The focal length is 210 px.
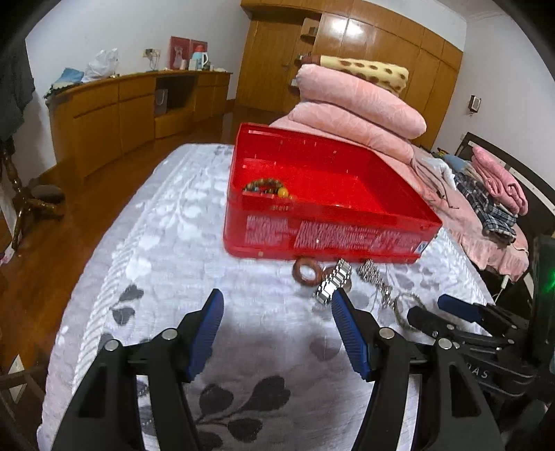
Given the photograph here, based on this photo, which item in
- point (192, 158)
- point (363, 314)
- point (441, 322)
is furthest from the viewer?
point (192, 158)

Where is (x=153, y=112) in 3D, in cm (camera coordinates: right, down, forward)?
(-99.2, -98.7, 126.9)

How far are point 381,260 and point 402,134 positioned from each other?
0.912m

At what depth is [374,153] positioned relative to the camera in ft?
1.136

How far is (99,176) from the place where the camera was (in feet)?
3.292

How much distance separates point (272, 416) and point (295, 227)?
5.60 inches

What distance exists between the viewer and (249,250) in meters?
0.185

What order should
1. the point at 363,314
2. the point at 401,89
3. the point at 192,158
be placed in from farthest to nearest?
the point at 401,89 → the point at 192,158 → the point at 363,314

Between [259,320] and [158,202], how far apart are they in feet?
0.586

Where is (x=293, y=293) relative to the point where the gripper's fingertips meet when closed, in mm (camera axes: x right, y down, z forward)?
(13, 13, 44)

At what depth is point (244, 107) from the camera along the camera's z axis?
3228 mm

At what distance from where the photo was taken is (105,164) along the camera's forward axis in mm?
1068

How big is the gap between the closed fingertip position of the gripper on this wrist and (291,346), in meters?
0.046

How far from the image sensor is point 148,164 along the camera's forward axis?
120.3cm

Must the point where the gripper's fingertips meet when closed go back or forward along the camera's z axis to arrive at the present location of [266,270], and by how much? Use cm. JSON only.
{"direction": "forward", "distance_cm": 5.7}

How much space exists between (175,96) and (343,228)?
2.314 meters

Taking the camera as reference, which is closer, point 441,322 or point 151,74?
point 441,322

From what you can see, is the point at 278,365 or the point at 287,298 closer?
the point at 278,365

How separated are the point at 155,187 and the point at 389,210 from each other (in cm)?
35.2

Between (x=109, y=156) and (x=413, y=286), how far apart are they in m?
1.684

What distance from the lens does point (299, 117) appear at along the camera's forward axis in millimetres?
865

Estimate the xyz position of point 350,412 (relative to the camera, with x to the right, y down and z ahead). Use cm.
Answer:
(5.1, 12.2, 10.4)

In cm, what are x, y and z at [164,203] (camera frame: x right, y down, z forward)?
(-13.3, -3.9, 22.4)

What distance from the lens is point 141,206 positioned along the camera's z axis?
0.210m

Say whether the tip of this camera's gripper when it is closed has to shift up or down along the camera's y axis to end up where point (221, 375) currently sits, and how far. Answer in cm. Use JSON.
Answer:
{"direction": "down", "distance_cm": 5.5}

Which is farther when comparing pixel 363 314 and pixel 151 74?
pixel 151 74

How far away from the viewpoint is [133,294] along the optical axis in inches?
5.36
